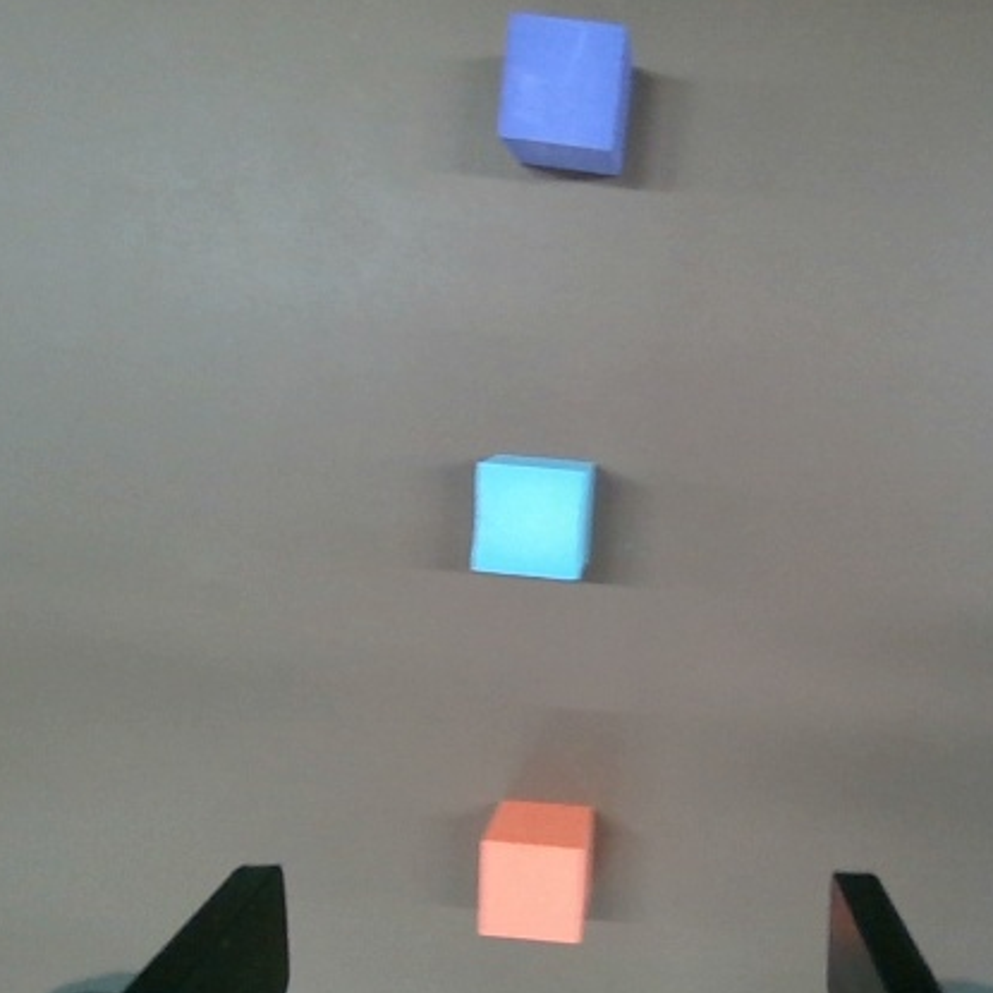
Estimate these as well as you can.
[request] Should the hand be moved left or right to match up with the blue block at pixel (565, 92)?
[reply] Left, I think.
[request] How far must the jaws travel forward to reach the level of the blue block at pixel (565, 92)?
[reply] 34.1 cm from the fingertips.
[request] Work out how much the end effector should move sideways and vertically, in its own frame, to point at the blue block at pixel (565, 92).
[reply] It's 1.8 cm to the left and 26.0 cm up.
